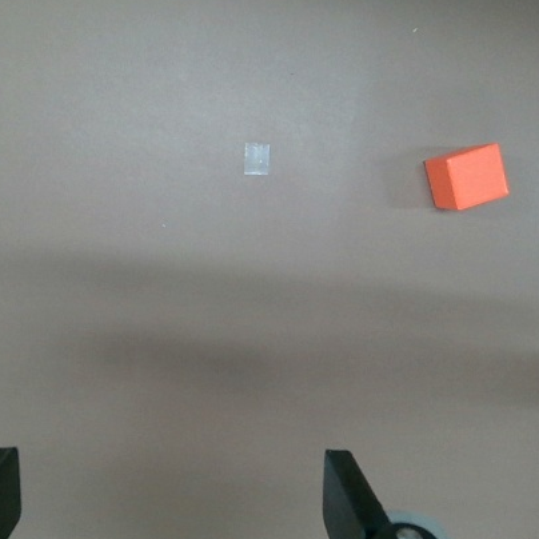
forward reach from the jaw tips to the orange cube:
31.5 centimetres
required vertical fingertip shift to the orange cube, wrist frame:
11.6 centimetres up
L/R offset from the jaws to the orange cube:
24.7 centimetres right
